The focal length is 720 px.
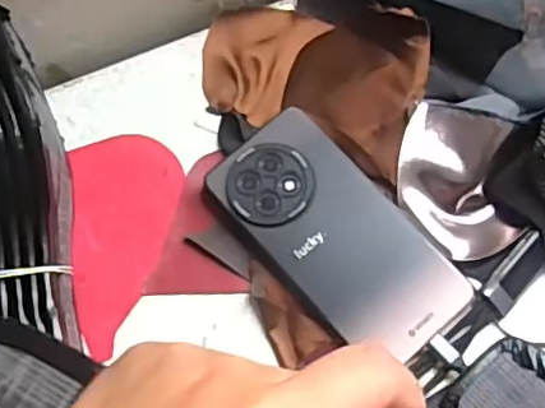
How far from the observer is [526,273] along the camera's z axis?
0.422 meters

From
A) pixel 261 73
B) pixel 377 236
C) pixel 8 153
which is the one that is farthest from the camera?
pixel 261 73

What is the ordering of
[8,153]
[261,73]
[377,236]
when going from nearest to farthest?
1. [8,153]
2. [377,236]
3. [261,73]

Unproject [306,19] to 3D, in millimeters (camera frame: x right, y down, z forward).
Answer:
(24, -126, 491)

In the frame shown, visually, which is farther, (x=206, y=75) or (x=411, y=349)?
(x=206, y=75)

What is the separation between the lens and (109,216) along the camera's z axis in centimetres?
45.4

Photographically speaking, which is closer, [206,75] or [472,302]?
[472,302]

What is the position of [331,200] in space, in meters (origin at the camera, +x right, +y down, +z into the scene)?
(0.035, -0.002, 0.433)

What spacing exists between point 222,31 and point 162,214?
0.137 metres

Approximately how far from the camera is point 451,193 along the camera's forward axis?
17.41 inches

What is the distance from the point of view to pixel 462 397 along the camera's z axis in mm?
377

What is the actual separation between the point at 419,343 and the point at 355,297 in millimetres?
45

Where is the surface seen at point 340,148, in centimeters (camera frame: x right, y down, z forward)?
(4.2, -3.5, 44.7)

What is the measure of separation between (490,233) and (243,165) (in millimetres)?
157

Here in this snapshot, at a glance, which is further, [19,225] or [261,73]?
[261,73]

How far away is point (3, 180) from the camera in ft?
1.265

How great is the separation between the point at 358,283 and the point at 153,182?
145 mm

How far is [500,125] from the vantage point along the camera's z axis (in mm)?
438

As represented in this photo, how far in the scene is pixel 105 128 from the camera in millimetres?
478

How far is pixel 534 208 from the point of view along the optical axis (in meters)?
0.424

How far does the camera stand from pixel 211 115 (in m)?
0.478

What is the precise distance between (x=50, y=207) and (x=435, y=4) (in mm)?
261

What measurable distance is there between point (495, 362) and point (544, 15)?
206 mm
